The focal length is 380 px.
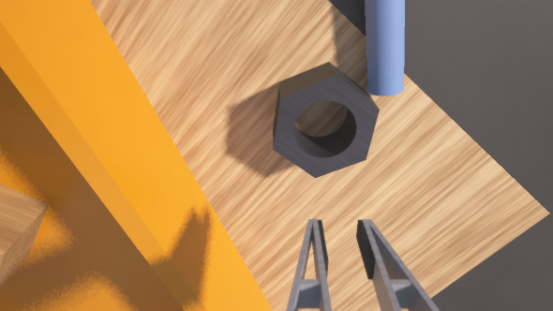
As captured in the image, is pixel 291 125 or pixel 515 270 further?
pixel 515 270

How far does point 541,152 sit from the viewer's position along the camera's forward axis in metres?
0.179

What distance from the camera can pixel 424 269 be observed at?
0.212 m

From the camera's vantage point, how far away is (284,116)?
0.480ft

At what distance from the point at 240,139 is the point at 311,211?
0.053 m

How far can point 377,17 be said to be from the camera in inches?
5.38

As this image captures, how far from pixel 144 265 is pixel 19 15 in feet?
0.453

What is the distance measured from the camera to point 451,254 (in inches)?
8.16

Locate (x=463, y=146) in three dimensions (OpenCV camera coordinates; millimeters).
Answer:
(87, -4, 176)

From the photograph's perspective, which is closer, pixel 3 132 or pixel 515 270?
pixel 3 132

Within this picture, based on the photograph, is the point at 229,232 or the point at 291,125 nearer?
the point at 291,125

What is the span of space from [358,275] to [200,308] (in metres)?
0.101

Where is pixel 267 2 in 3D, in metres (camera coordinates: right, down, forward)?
(-0.003, -0.059, 0.146)

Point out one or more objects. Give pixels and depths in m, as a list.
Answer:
- bin (114, 161): 0.124 m
- nut (335, 143): 0.163 m
- battery (385, 38): 0.139 m

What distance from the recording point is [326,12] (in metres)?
0.148

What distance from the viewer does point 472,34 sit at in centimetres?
15.3

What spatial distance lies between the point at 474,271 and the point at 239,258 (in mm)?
133

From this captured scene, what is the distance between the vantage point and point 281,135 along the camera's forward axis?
0.492ft
